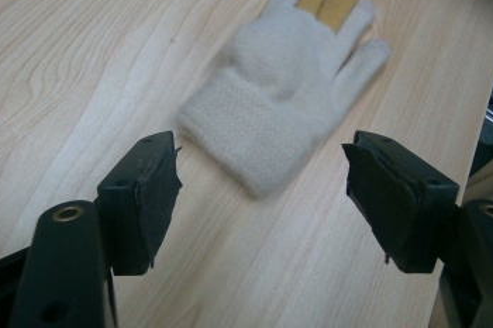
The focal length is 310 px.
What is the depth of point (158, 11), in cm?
22.2
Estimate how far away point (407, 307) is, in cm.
18.3
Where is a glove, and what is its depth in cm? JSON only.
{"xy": [269, 106], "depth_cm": 18.9}
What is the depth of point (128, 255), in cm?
7.8
